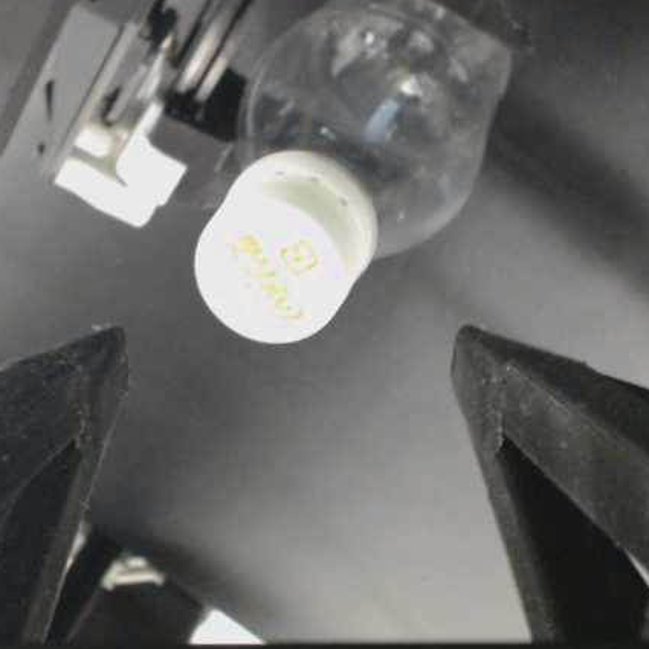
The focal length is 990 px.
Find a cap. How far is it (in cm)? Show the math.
Location: (284, 251)
Endpoints: (230, 330), (340, 166)
Span in pixels = √((340 - 230)² + (330 - 166)²) = 197 px
Real span ≈ 4.1 cm
Depth = focal length × real span / span in pixels = 990 × 4.1 / 197 = 20.6 cm
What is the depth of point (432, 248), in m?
0.384
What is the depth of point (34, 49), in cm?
20.2
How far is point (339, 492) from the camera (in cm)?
45.3
